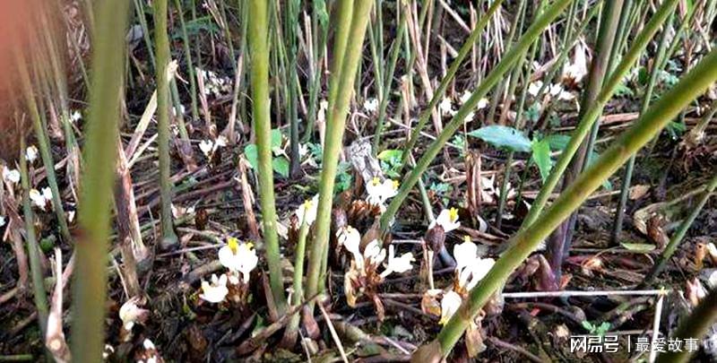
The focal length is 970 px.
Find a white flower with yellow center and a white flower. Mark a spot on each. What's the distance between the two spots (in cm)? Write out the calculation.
White flower with yellow center: pixel (470, 264), depth: about 98.0 cm
White flower: pixel (238, 257), depth: about 96.5 cm
Gap across the image: about 23.3 cm
Depth gap = 98.0 - 96.5 = 1.5 cm
Distance = sqrt(gap across the image^2 + depth gap^2) = sqrt(23.3^2 + 1.5^2) = 23.3 cm
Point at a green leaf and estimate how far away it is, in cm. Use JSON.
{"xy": [503, 137], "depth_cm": 111.3}
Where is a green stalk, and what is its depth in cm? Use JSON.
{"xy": [643, 109], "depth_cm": 109.0}
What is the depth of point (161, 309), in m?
0.99
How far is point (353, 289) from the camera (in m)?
0.98
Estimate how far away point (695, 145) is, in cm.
127.9
